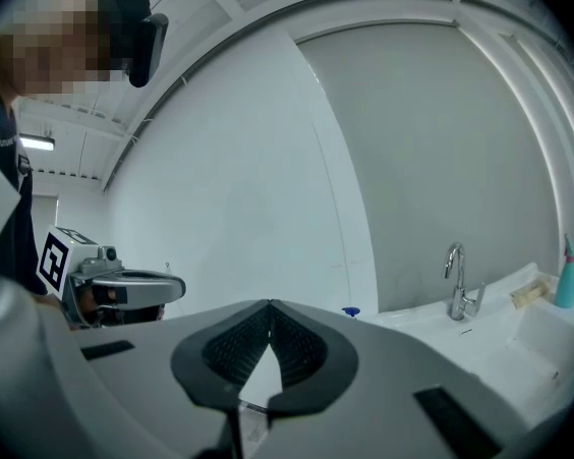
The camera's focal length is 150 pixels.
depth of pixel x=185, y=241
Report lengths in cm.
About 82.6 cm.
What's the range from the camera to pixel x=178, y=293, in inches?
About 5.4 in.
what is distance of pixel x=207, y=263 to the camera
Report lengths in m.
About 0.755 m.
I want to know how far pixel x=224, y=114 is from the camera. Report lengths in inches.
About 28.6 in.
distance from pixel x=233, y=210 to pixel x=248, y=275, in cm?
About 30.8 cm.
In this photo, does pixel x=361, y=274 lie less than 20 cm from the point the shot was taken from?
Nope.
